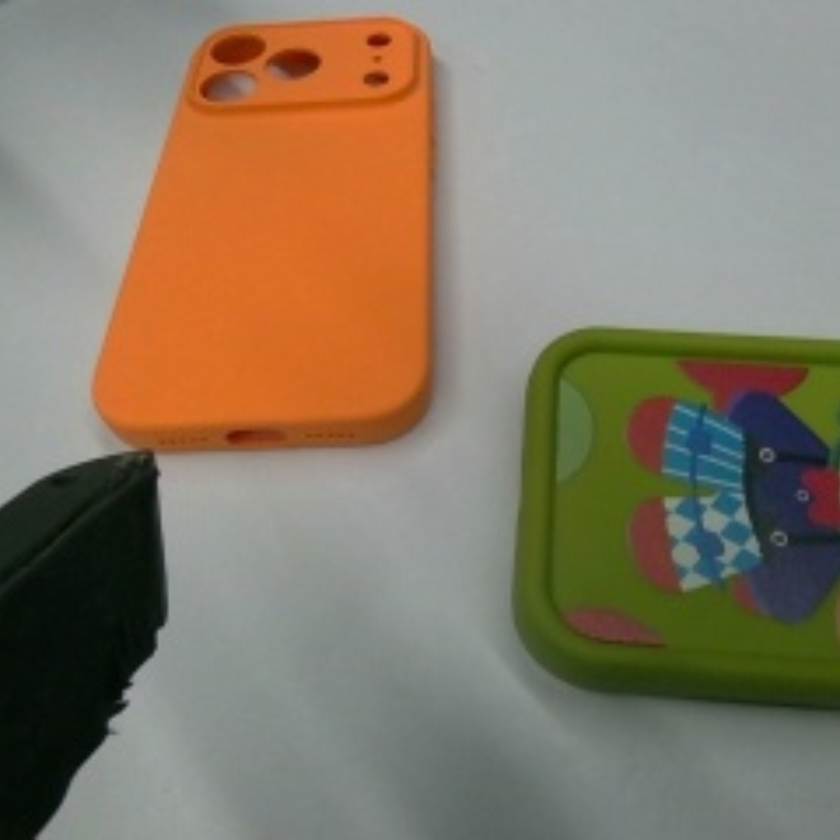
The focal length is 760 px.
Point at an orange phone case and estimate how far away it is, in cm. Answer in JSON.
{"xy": [267, 337], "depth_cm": 17.2}
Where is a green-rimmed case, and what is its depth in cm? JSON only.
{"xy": [726, 449], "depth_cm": 15.0}
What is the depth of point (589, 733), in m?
0.13
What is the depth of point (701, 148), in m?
0.22
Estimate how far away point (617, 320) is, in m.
0.18
